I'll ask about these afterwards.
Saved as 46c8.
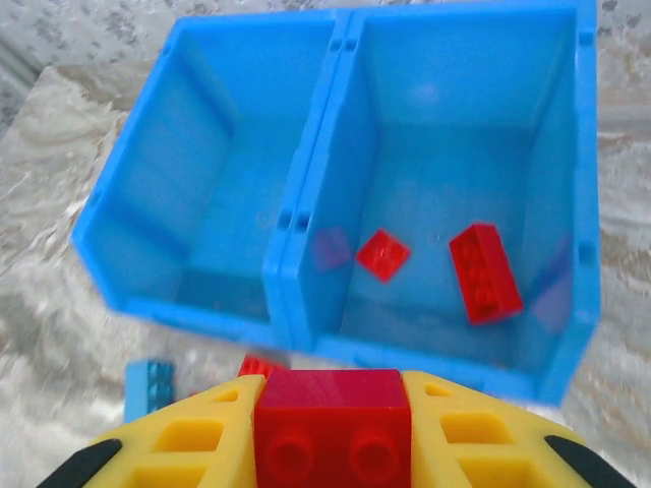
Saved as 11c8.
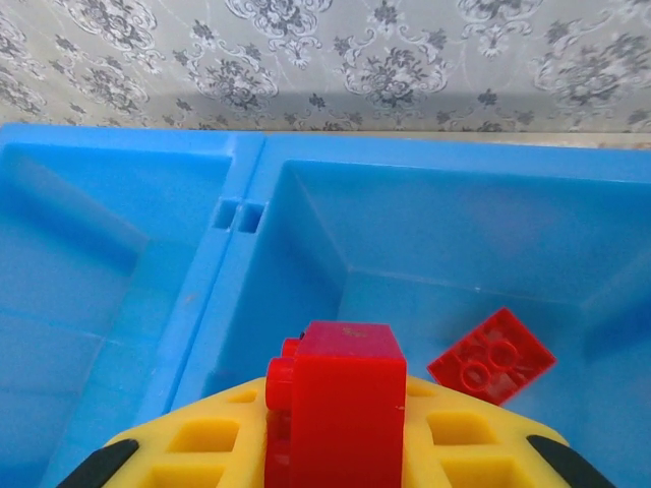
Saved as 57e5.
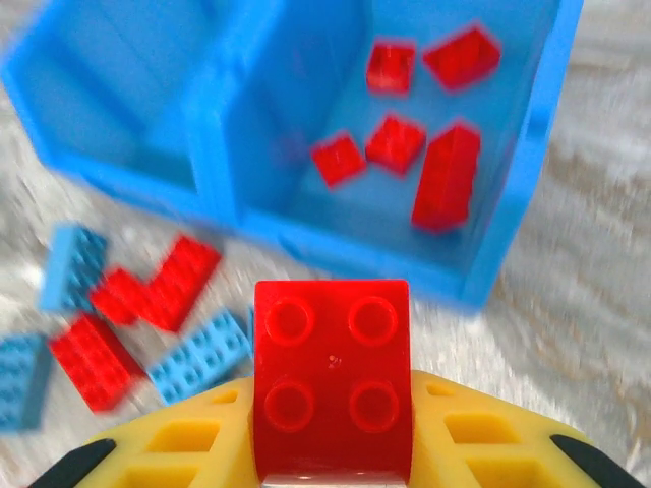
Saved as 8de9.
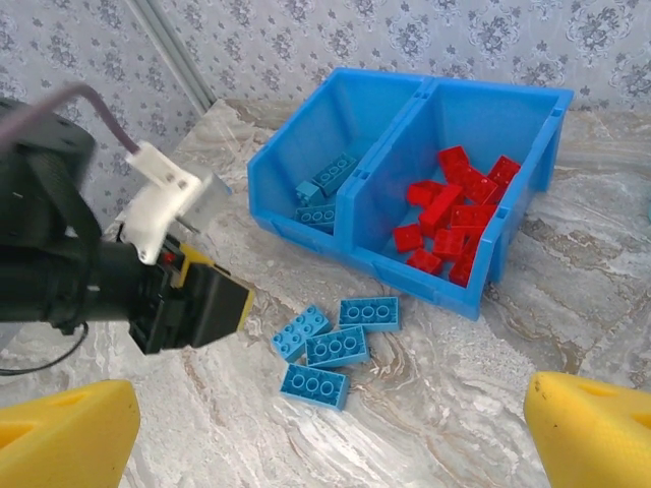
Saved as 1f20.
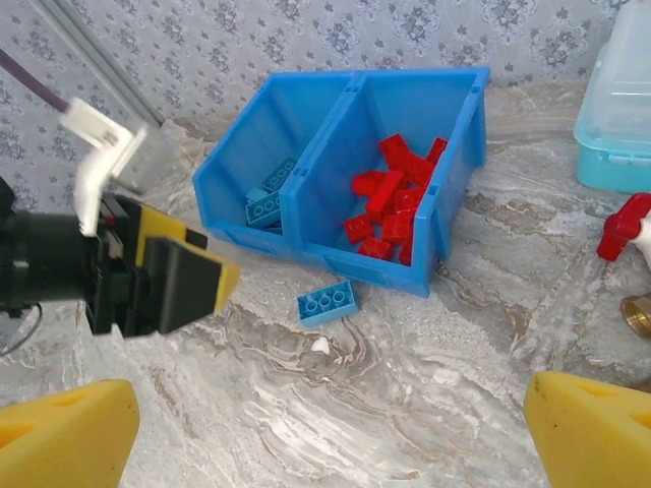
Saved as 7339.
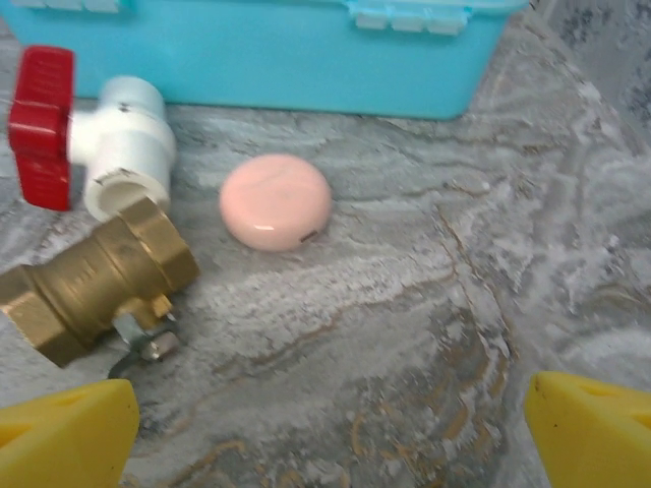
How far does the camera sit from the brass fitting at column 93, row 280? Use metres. Close to 0.130m.
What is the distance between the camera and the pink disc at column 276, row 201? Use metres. 0.166m.
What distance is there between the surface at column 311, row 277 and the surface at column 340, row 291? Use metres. That's roughly 0.014m.
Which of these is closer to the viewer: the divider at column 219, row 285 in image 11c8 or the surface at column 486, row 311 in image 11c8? The divider at column 219, row 285 in image 11c8 is in front.
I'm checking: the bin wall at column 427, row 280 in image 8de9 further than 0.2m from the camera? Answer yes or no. Yes
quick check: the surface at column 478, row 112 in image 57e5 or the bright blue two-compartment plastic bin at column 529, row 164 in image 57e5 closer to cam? The bright blue two-compartment plastic bin at column 529, row 164 in image 57e5, I think.
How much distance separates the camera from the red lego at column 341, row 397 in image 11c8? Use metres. I'd estimate 0.063m.
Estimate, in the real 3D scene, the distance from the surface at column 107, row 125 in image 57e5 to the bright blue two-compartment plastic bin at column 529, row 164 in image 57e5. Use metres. ~0.296m
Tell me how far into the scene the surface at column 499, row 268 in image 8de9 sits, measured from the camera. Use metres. Roughly 0.394m from the viewpoint.
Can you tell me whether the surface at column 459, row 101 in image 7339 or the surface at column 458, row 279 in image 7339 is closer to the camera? The surface at column 458, row 279 in image 7339 is closer.
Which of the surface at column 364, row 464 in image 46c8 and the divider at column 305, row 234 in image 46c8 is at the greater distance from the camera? The divider at column 305, row 234 in image 46c8, by depth.
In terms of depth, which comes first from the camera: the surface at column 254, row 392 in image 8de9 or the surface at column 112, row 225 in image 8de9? The surface at column 254, row 392 in image 8de9 is nearer.
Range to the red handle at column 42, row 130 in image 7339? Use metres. I'd estimate 0.158m.
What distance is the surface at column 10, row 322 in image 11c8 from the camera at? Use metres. It's 0.206m away.
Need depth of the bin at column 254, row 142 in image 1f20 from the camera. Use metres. 0.558m, roughly.
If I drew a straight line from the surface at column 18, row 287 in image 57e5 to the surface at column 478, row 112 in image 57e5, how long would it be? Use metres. My estimate is 0.380m.
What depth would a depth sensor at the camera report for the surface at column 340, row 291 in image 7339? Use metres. 0.166m.
